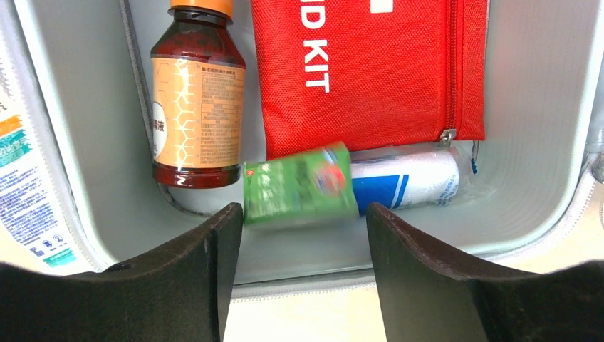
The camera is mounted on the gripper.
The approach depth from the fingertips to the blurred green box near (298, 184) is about 1.1 cm.
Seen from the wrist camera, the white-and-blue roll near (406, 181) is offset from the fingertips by 5.6 cm right.
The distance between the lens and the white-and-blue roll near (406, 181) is 17.2 cm.
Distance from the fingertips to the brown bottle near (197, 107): 6.8 cm.
